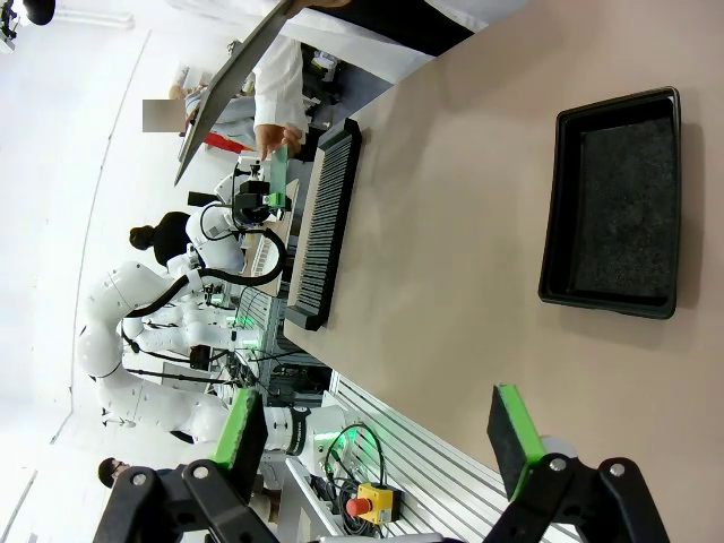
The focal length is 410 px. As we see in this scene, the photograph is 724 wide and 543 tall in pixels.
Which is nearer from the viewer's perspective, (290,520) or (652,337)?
(652,337)

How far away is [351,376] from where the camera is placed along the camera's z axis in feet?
2.40

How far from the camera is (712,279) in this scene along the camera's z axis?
22.3 centimetres

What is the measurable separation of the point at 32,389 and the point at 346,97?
5.21 metres

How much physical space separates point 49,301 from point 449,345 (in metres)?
5.23

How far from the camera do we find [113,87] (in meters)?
3.91

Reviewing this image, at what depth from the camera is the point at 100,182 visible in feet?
13.34

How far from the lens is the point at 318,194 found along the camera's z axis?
1.01 meters

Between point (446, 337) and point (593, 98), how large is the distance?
1.102 feet

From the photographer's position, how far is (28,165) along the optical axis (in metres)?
3.51

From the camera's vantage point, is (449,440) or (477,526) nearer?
(449,440)

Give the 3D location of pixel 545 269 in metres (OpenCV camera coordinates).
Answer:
(0.168, -0.009, 0.351)

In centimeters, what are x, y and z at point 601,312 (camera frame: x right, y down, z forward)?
(20.9, 2.9, 31.6)

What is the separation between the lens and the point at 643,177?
281mm

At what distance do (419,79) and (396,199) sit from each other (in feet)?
0.78

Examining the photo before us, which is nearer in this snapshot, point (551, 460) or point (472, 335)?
point (551, 460)

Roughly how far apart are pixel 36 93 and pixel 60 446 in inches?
164.29

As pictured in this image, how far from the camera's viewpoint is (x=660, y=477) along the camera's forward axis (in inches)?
8.92

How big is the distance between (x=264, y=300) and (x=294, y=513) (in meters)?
1.28

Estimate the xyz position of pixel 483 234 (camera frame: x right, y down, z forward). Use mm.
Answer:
(145, -55, 478)

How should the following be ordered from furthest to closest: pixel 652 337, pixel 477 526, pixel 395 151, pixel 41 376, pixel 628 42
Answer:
1. pixel 41 376
2. pixel 395 151
3. pixel 477 526
4. pixel 628 42
5. pixel 652 337

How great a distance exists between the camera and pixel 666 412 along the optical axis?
23.9cm

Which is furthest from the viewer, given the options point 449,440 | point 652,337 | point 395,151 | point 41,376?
point 41,376
